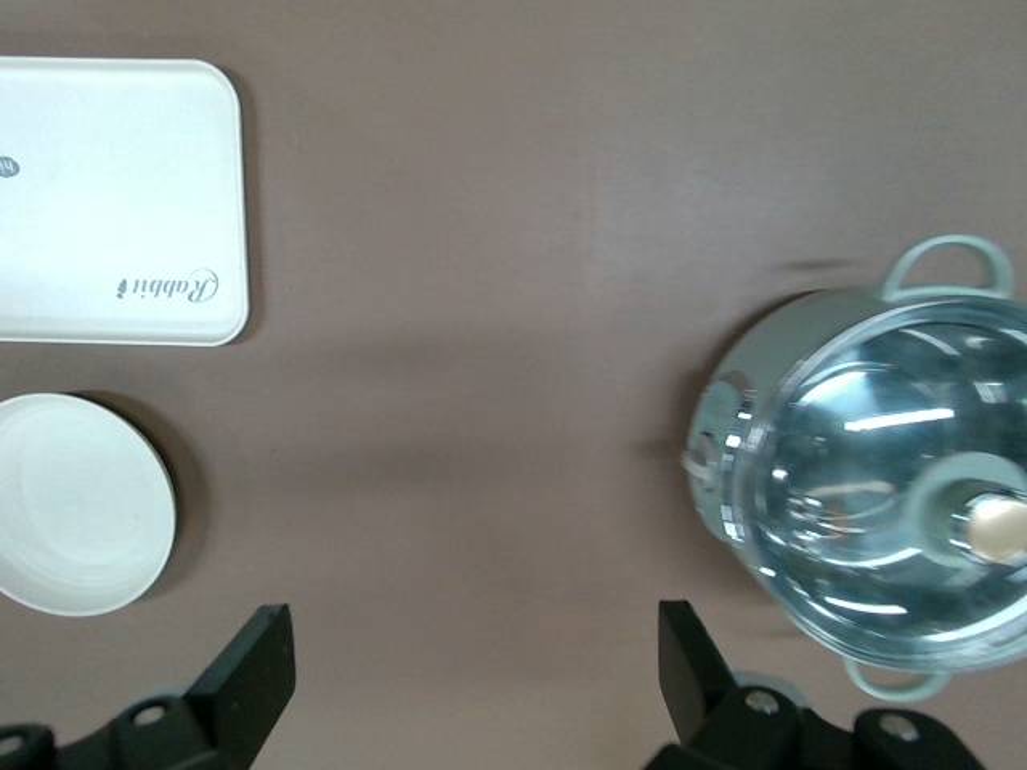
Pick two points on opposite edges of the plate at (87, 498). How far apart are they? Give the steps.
Physical size ≈ 18.8 cm
Edges: (87, 401), (87, 615)
Size in the image = 615 − 401 = 214 px
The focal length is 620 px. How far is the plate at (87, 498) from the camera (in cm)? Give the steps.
Depth = focal length × physical size / size in the image = 620 × 18.8 / 214 = 54.5 cm
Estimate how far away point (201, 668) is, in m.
0.566
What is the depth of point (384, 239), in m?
0.496
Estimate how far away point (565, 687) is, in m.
0.551
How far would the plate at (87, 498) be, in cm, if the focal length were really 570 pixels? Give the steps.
Depth = focal length × physical size / size in the image = 570 × 18.8 / 214 = 50.1 cm
